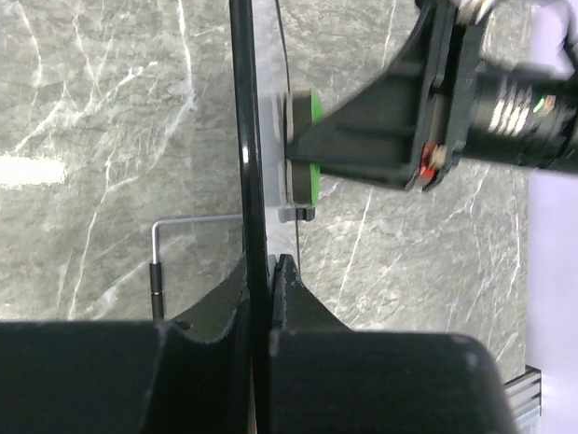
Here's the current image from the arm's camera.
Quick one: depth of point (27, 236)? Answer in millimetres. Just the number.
286

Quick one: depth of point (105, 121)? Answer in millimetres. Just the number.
312

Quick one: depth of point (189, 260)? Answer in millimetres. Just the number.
354

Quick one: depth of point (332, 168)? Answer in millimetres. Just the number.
235

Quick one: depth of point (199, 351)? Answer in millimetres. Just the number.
44

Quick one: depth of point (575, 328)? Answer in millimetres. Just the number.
666

